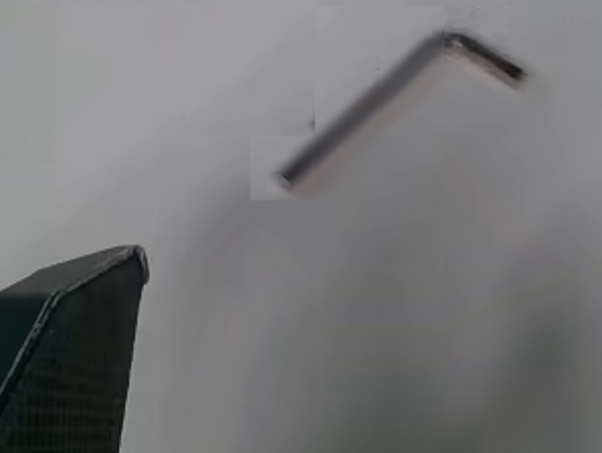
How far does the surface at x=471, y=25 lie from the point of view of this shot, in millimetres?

About 229 millimetres.

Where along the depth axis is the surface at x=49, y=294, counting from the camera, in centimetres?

Its depth is about 7.6 centimetres.

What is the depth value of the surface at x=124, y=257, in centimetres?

Looks like 9.9 centimetres.

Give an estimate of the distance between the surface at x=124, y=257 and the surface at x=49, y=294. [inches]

It's about 0.9 inches.

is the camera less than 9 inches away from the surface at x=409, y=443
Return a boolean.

true

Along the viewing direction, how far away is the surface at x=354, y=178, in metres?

The camera is 0.203 metres from the surface at x=354, y=178.

